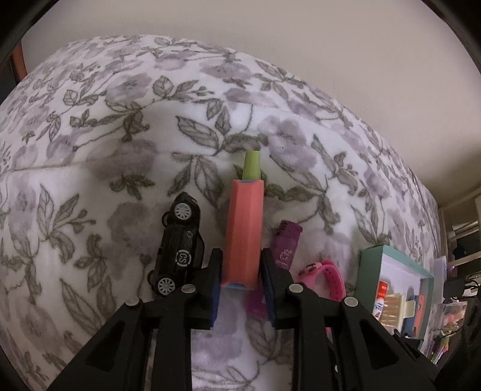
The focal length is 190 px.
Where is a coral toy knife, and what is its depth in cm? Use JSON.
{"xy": [245, 229], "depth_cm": 10.5}
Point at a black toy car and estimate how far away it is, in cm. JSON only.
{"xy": [179, 244], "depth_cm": 10.0}
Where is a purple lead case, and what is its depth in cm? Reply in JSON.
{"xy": [286, 244], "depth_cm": 13.9}
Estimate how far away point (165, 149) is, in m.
0.15
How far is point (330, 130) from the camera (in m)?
0.22
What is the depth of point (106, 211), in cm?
11.8
